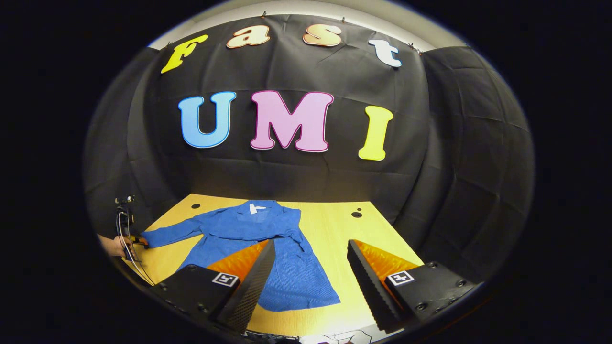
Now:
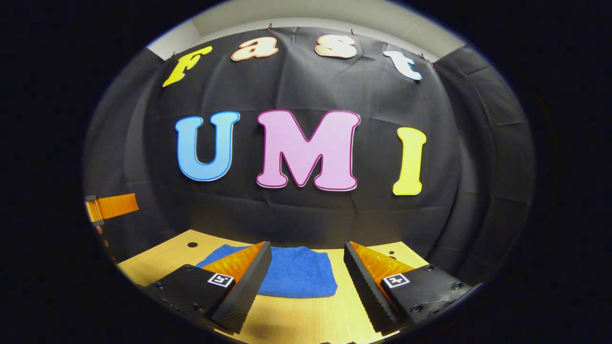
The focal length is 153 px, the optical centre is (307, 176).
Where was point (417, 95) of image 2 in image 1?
[392, 80]
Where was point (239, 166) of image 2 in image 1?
[236, 134]
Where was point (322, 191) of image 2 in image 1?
[301, 152]
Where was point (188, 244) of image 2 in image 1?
[192, 206]
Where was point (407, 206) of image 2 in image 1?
[372, 169]
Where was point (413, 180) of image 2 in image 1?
[377, 149]
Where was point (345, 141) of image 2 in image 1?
[320, 114]
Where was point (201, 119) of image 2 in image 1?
[202, 98]
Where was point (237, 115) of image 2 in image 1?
[234, 94]
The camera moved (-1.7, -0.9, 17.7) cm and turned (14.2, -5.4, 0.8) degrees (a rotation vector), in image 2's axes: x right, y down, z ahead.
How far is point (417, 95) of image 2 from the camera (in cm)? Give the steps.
In image 1: (392, 80)
Lens distortion: too large to triangulate
Depth ≈ 50.4 cm
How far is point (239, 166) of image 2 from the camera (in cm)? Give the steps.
In image 1: (236, 134)
Lens distortion: too large to triangulate
Depth ≈ 53.9 cm
